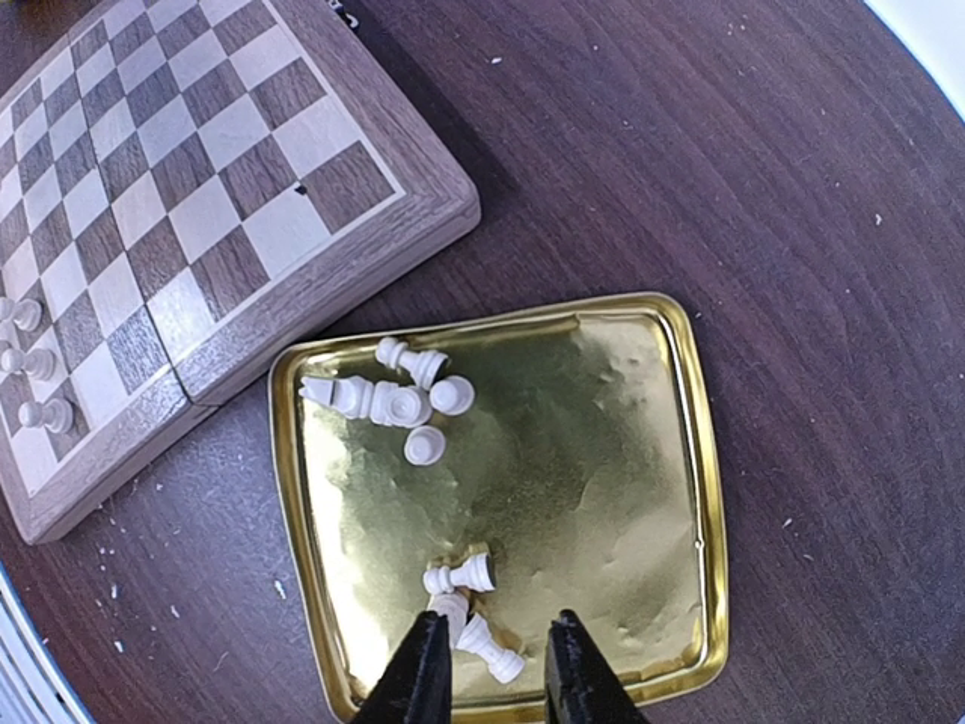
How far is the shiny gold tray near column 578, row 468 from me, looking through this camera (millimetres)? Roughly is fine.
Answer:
205 mm
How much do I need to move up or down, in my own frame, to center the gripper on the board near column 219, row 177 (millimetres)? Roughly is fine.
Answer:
82 mm up
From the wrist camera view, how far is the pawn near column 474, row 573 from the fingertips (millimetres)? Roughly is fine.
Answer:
100 mm
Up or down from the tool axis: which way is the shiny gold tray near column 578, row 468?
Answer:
Down
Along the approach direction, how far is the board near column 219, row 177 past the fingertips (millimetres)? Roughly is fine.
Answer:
145 mm
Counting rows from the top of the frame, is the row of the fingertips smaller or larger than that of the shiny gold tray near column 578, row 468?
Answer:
Larger
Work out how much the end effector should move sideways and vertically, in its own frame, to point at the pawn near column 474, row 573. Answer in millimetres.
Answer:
8 mm left; 65 mm down
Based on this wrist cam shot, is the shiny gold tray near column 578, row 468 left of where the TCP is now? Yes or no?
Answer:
No
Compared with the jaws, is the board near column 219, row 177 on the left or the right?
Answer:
Left
